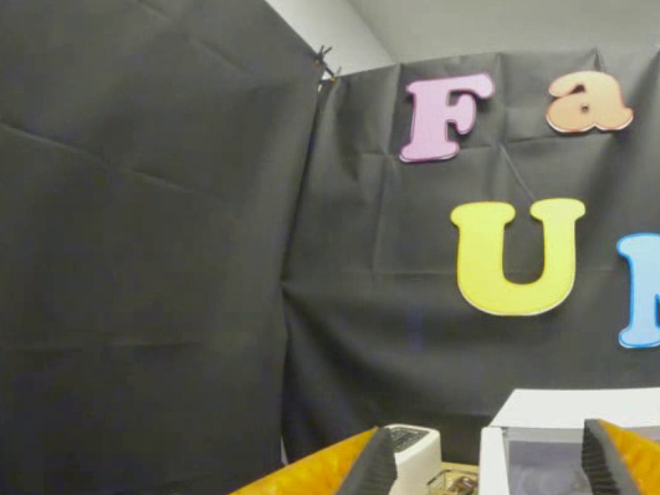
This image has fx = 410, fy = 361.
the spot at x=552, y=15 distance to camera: 1922 mm
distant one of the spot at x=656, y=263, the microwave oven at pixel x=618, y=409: the spot at x=656, y=263
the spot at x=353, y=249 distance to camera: 1153 mm
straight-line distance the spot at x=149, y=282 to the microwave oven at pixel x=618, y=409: 1014 mm
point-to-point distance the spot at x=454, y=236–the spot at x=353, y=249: 296 mm
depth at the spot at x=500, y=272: 920 mm
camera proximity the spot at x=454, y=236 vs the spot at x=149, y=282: the spot at x=149, y=282
